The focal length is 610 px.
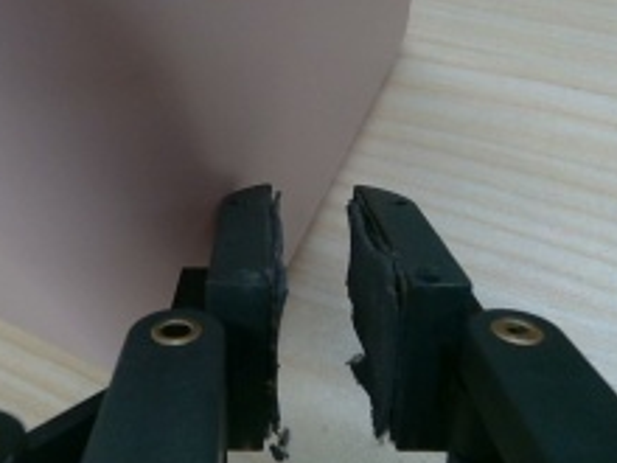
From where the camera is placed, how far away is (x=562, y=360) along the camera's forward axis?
0.069 meters

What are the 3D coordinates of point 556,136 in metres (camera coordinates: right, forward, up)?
(0.073, 0.184, 0.028)

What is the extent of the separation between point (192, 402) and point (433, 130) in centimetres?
14.4

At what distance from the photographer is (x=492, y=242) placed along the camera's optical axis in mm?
166

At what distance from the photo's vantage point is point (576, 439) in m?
0.058

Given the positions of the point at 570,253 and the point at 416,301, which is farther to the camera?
the point at 570,253

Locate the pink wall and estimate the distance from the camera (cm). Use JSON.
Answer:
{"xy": [18, 74], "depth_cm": 6.1}

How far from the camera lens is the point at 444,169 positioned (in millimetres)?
179

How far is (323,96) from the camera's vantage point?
0.140 m

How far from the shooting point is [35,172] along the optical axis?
72 millimetres

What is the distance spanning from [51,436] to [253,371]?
26mm

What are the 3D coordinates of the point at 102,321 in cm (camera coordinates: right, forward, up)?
(-3.6, 10.5, -1.6)

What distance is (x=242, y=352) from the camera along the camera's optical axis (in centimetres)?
7.9

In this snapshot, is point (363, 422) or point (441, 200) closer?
point (363, 422)

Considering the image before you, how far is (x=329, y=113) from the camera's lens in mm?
153

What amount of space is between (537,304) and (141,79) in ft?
0.393

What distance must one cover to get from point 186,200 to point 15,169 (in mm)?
26

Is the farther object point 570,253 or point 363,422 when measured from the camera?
point 570,253
